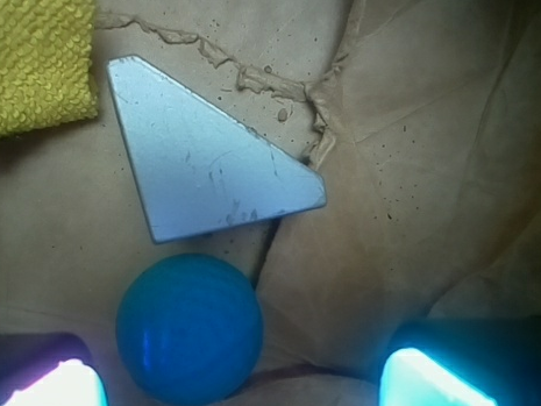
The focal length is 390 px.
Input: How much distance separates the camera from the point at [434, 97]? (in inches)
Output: 4.8
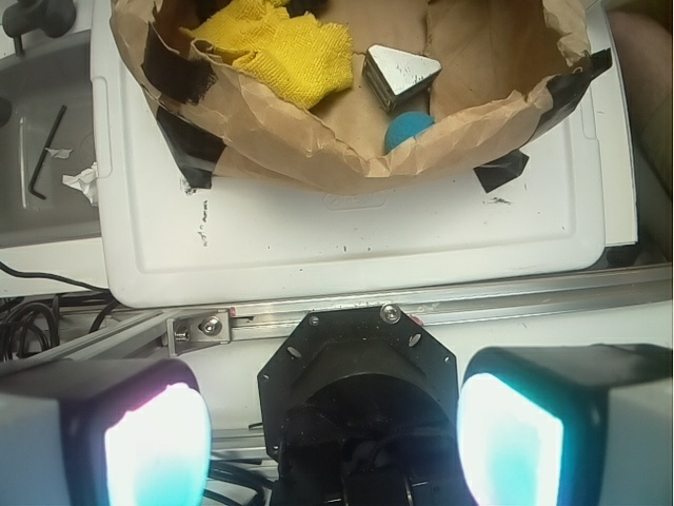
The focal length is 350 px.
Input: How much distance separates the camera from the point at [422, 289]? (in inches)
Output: 12.7
